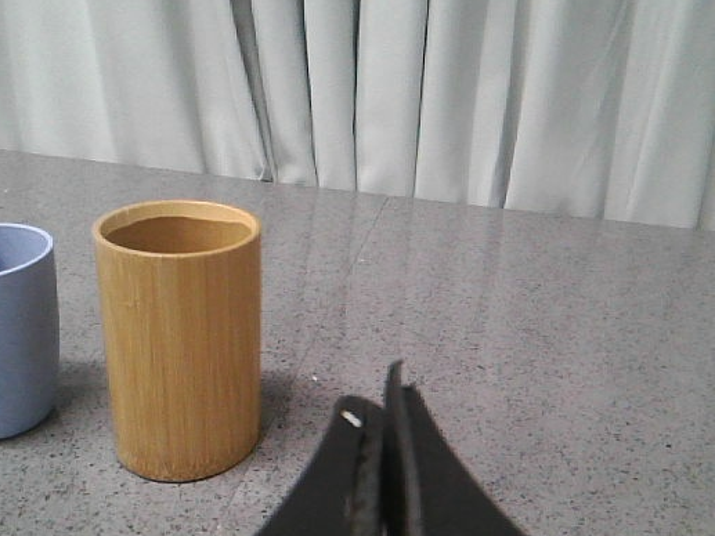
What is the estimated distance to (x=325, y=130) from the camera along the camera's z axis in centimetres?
80.6

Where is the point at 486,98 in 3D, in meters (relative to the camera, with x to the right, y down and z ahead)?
(0.146, -0.192, 0.768)

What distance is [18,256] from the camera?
1.316 ft

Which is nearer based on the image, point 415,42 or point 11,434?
point 11,434

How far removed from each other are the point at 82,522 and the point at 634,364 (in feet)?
1.225

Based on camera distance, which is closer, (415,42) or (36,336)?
(36,336)

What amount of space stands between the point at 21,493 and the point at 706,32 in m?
0.711

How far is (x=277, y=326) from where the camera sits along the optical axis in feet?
1.707

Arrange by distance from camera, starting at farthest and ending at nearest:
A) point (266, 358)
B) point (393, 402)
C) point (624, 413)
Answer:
point (266, 358), point (624, 413), point (393, 402)

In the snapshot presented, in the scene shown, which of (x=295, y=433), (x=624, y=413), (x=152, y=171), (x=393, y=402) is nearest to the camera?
(x=393, y=402)

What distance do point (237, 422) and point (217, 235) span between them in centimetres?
10.2

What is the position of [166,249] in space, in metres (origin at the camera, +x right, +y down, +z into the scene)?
(-0.107, -0.011, 0.386)

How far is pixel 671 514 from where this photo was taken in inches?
14.15

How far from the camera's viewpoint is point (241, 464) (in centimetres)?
37.8

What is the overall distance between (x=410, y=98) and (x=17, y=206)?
17.16 inches

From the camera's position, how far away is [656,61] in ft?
2.323

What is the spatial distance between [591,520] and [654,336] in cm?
22.8

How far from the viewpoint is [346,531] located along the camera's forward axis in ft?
0.243

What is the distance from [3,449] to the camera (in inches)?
15.01

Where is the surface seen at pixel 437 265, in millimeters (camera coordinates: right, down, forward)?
(75, -2, 638)

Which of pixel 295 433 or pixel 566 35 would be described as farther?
pixel 566 35

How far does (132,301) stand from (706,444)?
34.2 centimetres

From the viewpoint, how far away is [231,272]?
329 mm
